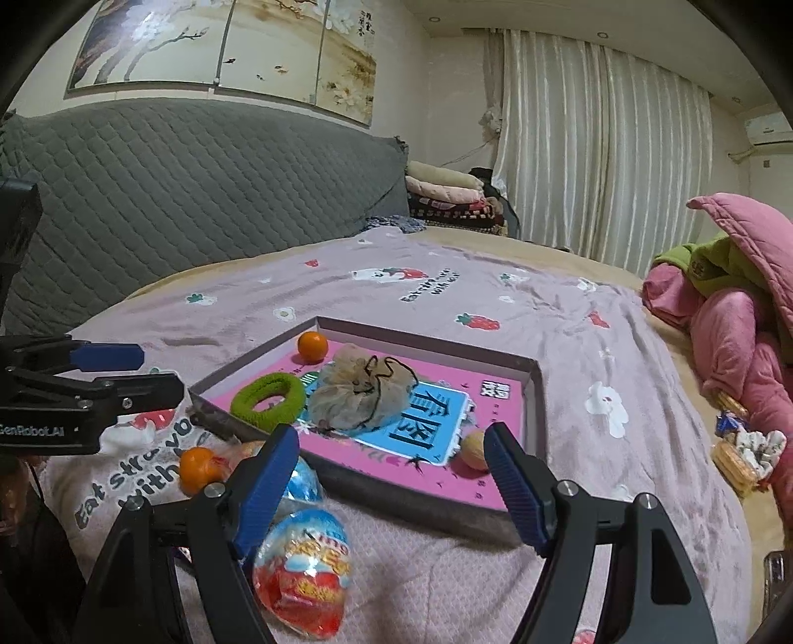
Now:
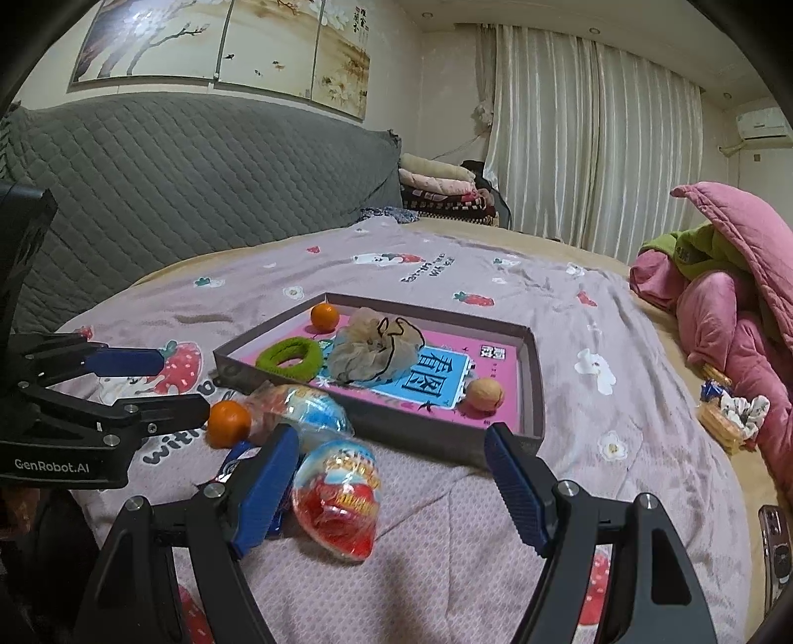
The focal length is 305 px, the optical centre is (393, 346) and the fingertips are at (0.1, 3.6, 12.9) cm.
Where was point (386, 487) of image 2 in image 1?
[362, 559]
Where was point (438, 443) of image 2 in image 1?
[424, 509]
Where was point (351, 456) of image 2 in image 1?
[316, 538]
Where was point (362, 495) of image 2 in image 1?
[324, 583]
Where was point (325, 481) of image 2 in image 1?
[285, 567]
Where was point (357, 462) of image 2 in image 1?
[321, 547]
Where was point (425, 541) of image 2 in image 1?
[400, 620]
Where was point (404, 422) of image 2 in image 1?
[387, 484]
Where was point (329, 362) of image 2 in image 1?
[310, 405]
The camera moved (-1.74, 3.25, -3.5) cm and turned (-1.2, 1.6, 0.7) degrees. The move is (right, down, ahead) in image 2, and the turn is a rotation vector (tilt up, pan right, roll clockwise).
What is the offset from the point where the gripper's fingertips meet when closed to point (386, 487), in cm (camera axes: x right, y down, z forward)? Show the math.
Same point in image 1: (362, 559)
Lens distortion: too large to triangulate
Depth ≈ 19.1 cm
Right of the camera ≈ -0.5 cm
Down from the camera ≈ 9.6 cm
Offset = (right, down, depth) - fingertips = (-0.5, 9.6, 19.1) - (0.1, 3.6, 12.9) = (-0.6, 6.0, 6.2) cm
Between the fingers? no
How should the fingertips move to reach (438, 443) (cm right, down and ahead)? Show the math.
Same point in image 1: (424, 509)
Lens distortion: too large to triangulate
Depth ≈ 21.0 cm
Right of the camera ≈ 3.2 cm
Down from the camera ≈ 7.0 cm
Offset = (right, down, depth) - fingertips = (3.2, 7.0, 21.0) - (0.1, 3.6, 12.9) = (3.1, 3.4, 8.1) cm
Between the fingers? no
